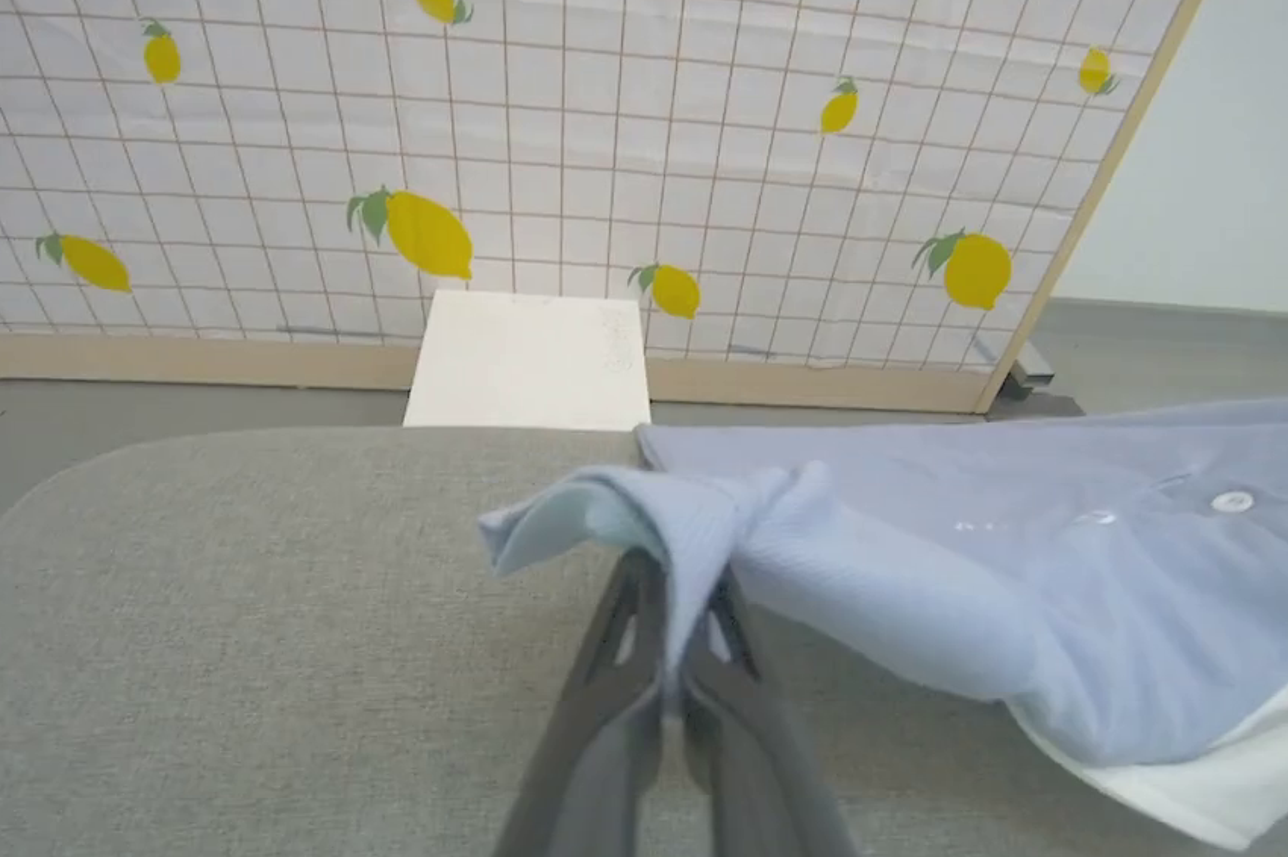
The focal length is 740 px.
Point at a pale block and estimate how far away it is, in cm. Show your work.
Pixel: (532, 364)
Opposite edges: (419, 357), (644, 363)
Size in pixels = sqrt((644 - 419)^2 + (363 - 357)^2) = 225 px
Real size: about 21.3 cm
Depth = focal length * real size / size in pixels = 740 * 21.3 / 225 = 70.1 cm
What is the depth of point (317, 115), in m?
0.643
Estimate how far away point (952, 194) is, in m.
0.730
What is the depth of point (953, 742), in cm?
23.6
